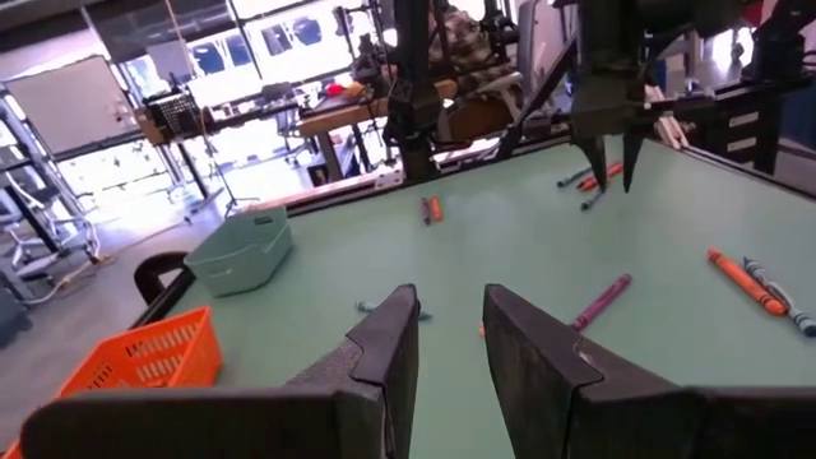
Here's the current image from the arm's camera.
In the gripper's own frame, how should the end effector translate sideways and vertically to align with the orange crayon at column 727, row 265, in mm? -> right: 255 and down: 87
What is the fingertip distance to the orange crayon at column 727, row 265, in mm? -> 347
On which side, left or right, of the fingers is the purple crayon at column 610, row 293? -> right
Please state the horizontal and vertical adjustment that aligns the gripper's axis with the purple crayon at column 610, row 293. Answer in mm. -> right: 162 and down: 117
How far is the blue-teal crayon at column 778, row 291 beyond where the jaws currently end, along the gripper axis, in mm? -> 182
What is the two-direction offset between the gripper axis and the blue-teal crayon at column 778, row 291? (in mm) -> right: 268 and down: 92
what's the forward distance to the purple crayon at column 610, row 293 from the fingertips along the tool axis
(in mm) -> 224
